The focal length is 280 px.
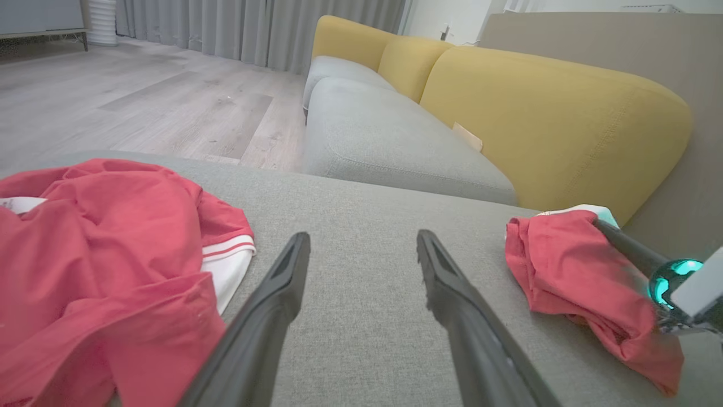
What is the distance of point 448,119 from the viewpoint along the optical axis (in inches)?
49.53

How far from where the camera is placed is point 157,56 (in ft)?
7.792

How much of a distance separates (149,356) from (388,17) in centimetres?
388.3

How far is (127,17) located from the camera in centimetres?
275.4

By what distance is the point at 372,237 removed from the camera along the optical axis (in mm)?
307

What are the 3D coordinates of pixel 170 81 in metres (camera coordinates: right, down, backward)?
(-1.325, -0.932, -1.865)

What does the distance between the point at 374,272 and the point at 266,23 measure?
12.014 feet

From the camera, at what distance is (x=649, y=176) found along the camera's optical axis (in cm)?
66.9

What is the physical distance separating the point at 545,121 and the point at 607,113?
15.3 cm

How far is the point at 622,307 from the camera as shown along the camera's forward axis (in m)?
0.226

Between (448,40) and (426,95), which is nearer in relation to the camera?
(426,95)

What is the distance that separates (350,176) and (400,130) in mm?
265

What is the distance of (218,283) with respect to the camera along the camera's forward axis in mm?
203

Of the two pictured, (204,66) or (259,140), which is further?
(204,66)

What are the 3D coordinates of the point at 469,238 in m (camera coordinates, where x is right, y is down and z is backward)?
(0.137, 0.029, -0.352)

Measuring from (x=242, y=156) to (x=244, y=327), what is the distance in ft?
4.221

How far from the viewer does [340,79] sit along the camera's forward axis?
136.4 cm

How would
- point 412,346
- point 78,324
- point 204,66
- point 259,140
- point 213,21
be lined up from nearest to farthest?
point 78,324
point 412,346
point 259,140
point 204,66
point 213,21

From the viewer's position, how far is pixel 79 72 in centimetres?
159.1

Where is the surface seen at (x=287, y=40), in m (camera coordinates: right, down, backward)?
(-0.853, -2.023, -3.134)

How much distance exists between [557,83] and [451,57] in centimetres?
73.7

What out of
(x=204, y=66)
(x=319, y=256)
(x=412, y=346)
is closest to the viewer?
(x=412, y=346)

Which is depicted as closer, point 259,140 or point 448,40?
point 259,140
